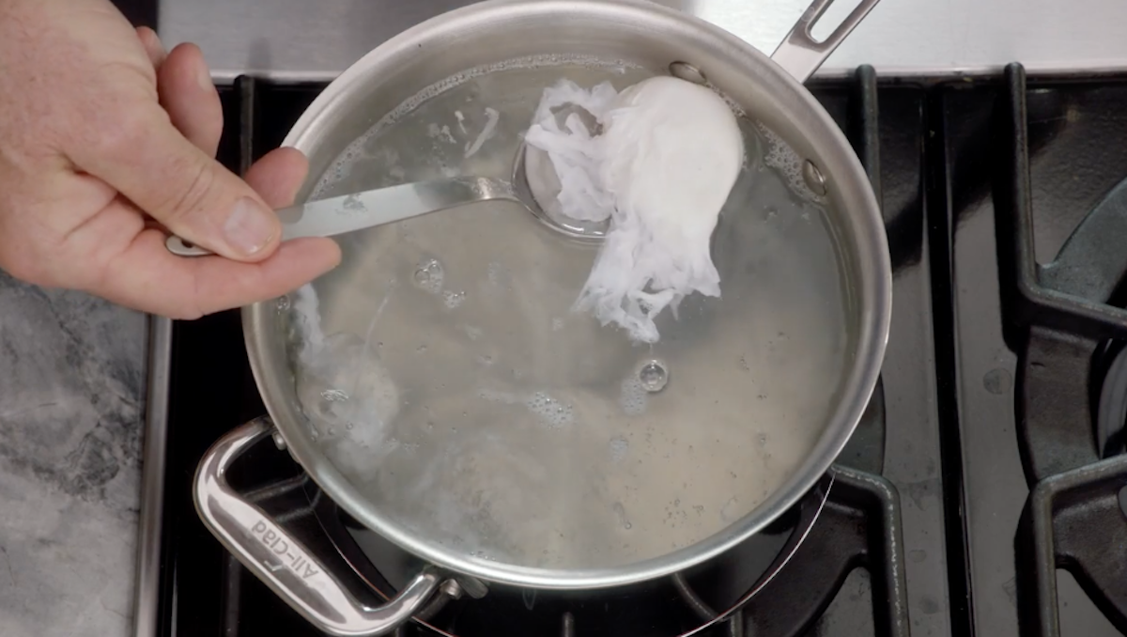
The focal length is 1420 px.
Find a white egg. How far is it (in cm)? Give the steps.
Location: (643, 190)
Opposite edges: (637, 84), (655, 340)
Size in pixels = √((655 - 637)² + (340 - 84)²) = 257 px
Physical size ≈ 9.5 cm
Depth = focal length · physical size / size in pixels = 1420 · 9.5 / 257 = 52.5 cm
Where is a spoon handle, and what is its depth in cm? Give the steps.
Location: (371, 208)
Opposite edges: (164, 244), (509, 184)
Size in pixels = √((509 - 164)² + (244 - 184)²) = 350 px
Physical size ≈ 12.5 cm
Depth = focal length · physical size / size in pixels = 1420 · 12.5 / 350 = 50.7 cm
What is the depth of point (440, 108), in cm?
55.0
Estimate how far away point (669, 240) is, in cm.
52.3
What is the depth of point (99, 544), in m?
0.53
